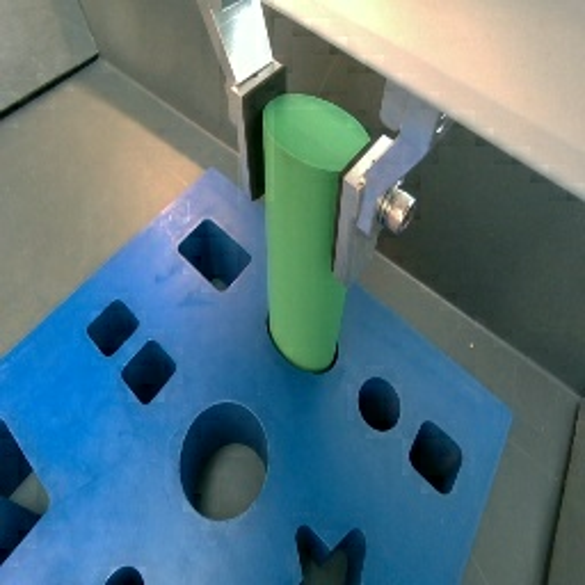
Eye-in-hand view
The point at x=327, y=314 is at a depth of 16.7 cm.
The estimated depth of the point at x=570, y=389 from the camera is 25.3 cm.
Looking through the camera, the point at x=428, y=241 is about 27.6 cm away.
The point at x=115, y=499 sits 16.4 cm from the camera.
